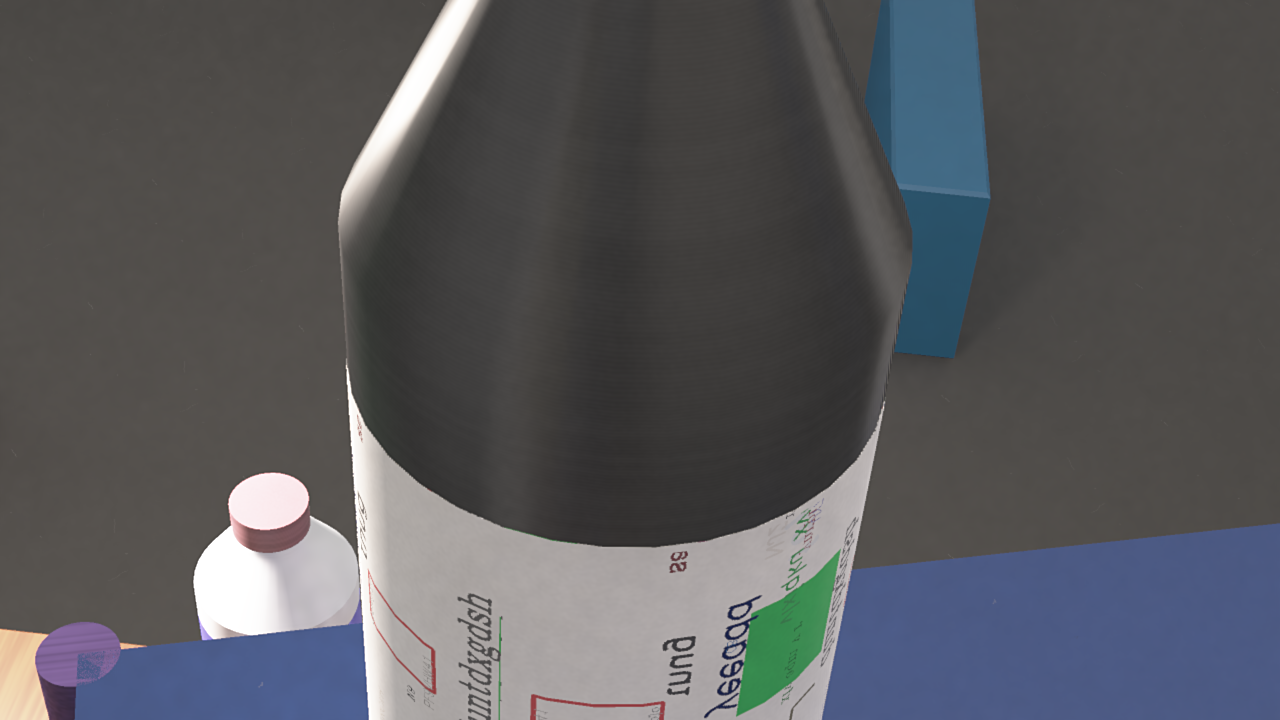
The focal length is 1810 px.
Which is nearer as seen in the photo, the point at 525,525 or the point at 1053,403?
the point at 525,525

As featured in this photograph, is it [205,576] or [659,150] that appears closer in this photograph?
[659,150]

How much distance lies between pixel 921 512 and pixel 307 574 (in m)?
1.18

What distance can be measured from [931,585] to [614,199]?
216 mm

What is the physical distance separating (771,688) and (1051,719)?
0.14m

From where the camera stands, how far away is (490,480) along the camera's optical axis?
0.670 ft

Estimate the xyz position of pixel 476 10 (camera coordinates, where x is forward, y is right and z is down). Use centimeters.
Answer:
(19.1, -1.7, -3.7)

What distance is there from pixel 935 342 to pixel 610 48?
1.81 m

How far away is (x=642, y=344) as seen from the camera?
0.625 feet

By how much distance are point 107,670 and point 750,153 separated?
217 millimetres

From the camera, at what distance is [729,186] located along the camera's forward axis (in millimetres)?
188

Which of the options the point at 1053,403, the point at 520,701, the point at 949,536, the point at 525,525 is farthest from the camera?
the point at 1053,403

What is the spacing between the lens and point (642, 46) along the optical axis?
0.18 meters

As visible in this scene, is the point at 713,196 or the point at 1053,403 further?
the point at 1053,403

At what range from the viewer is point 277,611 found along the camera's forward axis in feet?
2.28

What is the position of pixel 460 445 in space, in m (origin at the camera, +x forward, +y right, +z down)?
(0.203, -0.020, 0.010)

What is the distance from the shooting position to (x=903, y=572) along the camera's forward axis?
38.5cm

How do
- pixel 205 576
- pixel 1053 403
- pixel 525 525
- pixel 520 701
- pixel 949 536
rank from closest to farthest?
pixel 525 525 → pixel 520 701 → pixel 205 576 → pixel 949 536 → pixel 1053 403

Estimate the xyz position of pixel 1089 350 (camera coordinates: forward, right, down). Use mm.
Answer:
(2006, 498, -11)

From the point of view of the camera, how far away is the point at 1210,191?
225.1 cm

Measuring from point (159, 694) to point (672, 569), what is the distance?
17.5 centimetres

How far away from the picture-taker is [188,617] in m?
1.65

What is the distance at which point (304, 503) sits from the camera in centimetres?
69.3
